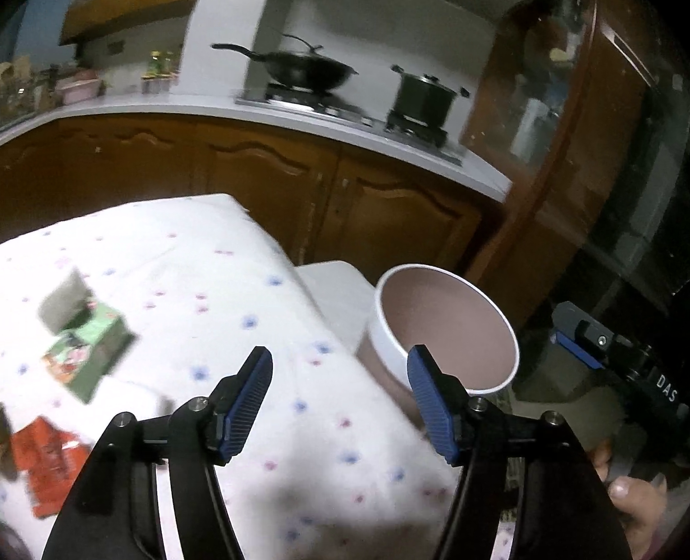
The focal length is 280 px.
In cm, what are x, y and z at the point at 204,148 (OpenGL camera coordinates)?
(-42.9, 40.6, -70.7)

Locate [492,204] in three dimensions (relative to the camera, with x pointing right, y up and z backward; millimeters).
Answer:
(443, 226, -728)

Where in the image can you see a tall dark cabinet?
(599, 164)

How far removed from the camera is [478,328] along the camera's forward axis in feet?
1.261

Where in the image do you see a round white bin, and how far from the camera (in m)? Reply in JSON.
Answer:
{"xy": [387, 340], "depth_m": 0.267}

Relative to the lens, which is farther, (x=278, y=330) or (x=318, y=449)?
(x=278, y=330)

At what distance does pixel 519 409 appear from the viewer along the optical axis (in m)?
1.093

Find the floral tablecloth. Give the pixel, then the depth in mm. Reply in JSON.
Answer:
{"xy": [207, 299], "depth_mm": 264}

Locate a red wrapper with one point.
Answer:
(44, 461)

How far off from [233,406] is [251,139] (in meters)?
0.792

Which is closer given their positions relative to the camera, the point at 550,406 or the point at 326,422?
the point at 326,422

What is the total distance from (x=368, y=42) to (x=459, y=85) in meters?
0.449

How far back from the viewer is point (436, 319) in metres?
0.428

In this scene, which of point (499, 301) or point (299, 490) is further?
point (499, 301)

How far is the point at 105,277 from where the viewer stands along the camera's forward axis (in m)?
0.234

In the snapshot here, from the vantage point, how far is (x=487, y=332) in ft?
1.206

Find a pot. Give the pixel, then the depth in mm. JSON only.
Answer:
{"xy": [425, 99], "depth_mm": 775}

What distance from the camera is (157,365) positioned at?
193 millimetres

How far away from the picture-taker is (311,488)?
159 mm

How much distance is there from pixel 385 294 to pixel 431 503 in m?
0.249

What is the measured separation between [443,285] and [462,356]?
119 mm

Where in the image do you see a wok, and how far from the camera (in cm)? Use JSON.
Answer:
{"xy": [306, 72], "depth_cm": 74.2}

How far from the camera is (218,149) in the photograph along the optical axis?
0.709 m
